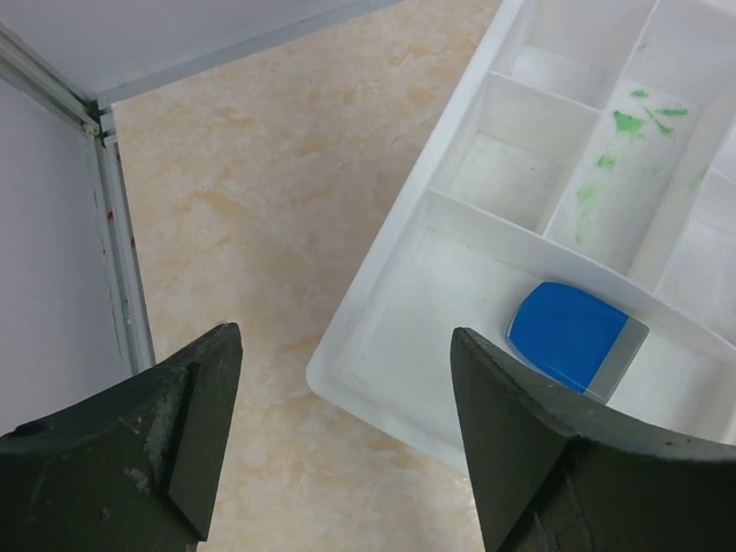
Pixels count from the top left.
Which is further into the scene, the eraser at x=573, y=337 or the spot at x=63, y=347?
The spot at x=63, y=347.
Estimate how far from the lens the spot at x=354, y=243 is.
487 millimeters.
Looking at this photo, what's the depth of the spot at x=215, y=475?
123 millimeters.
In this photo, does the spot at x=642, y=45 lie less than 200 millimeters from the point the shot was taken from? Return a boolean.
False
Is the spot at x=552, y=510 farther from the camera than the spot at x=608, y=400, or is it the other way around?
The spot at x=608, y=400.
Could you work out the distance between the spot at x=485, y=167 and the eraser at x=573, y=337?
102 millimeters.
